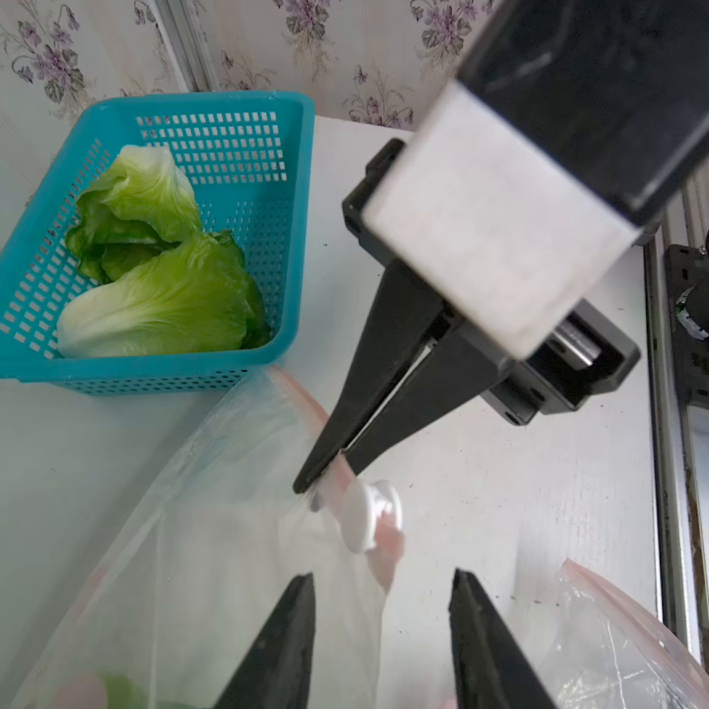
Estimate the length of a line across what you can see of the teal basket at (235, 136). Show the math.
True size ≈ 26.7 cm
Edges: (13, 231), (304, 251)
Size in pixels = √((304 - 13)² + (251 - 231)²) = 292 px
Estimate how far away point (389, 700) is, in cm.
29.0
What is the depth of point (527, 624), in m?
0.31
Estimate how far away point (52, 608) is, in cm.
32.0
